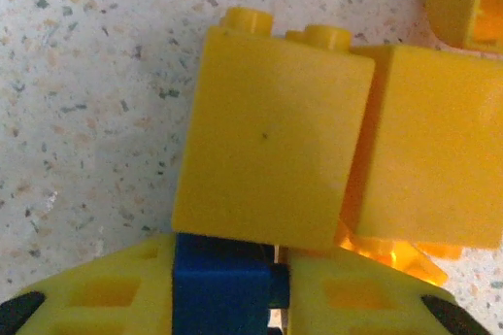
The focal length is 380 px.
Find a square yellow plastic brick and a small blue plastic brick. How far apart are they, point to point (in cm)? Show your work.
Square yellow plastic brick: at (446, 125), depth ≈ 7.2 cm
Small blue plastic brick: at (228, 281), depth ≈ 7.3 cm
Gap in the image plane ≈ 5.1 cm
Depth gap = 7.3 - 7.2 = 0.1 cm
Total distance = sqrt(gap in the image plane^2 + depth gap^2) = sqrt(5.1^2 + 0.1^2) = 5.1 cm
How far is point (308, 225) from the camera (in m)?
0.072
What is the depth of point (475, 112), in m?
0.072
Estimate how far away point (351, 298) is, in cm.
7.0
